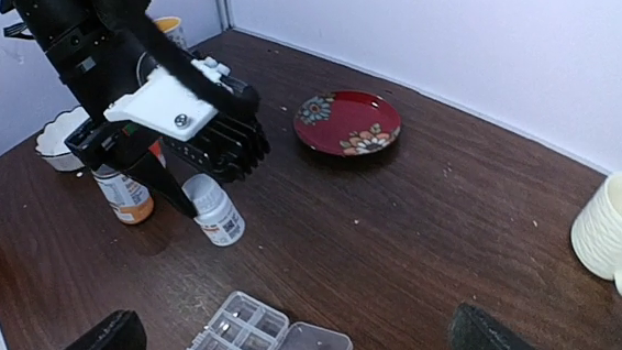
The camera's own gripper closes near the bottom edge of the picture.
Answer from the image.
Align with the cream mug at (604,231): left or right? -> Right
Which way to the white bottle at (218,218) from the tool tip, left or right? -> Left
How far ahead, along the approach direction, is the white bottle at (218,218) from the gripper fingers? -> 0.164 m
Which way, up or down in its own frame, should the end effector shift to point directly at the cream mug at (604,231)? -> Down
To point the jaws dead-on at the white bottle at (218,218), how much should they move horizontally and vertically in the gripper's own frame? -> Left 0.057 m, then down 0.080 m
